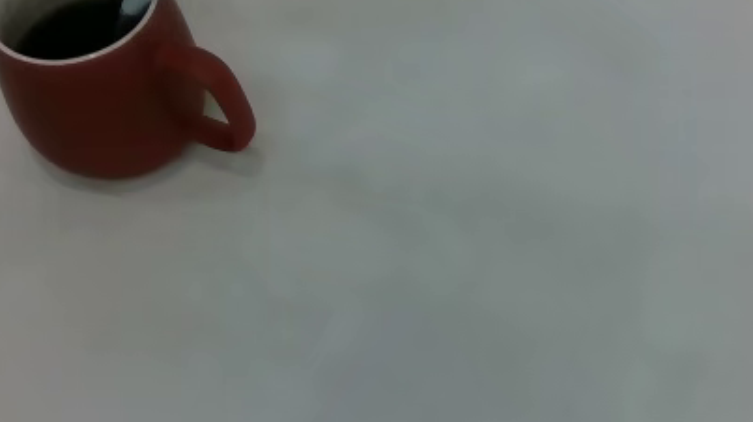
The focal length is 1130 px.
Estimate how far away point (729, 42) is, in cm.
61.4
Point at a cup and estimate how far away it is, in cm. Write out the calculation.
Pixel: (105, 116)
Opposite edges: (25, 134), (180, 14)
Span in pixels = √((180 − 25)² + (134 − 14)²) = 196 px
Physical span ≈ 9.6 cm
Distance = focal length × physical span ÷ span in pixels = 1130 × 9.6 ÷ 196 = 55.3 cm
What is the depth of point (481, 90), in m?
0.599
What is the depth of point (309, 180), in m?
0.571
